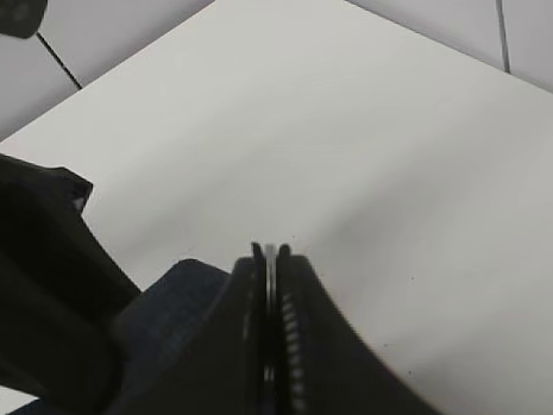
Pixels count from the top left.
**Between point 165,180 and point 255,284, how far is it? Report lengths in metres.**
Roughly 0.440 metres.

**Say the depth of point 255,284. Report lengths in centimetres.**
Roughly 10.2 centimetres.

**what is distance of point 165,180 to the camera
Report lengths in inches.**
Roughly 20.8 inches.

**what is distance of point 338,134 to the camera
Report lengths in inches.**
Roughly 18.8 inches.

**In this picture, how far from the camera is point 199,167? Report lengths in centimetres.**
Roughly 52.4 centimetres.

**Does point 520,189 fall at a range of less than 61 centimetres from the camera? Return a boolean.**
True

